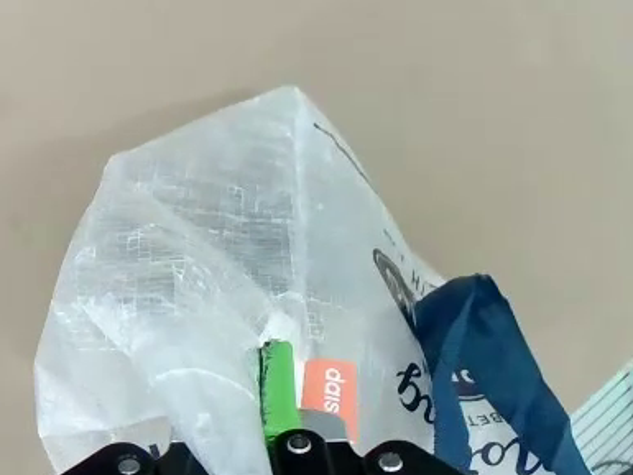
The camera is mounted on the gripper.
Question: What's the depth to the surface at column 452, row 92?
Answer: I'd say 449 millimeters.

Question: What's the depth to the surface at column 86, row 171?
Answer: I'd say 370 millimeters.

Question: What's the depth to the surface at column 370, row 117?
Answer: I'd say 429 millimeters.

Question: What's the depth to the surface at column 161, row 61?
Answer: I'd say 375 millimeters.

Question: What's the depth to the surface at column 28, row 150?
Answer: I'd say 354 millimeters.

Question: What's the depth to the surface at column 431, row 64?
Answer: I'd say 437 millimeters.

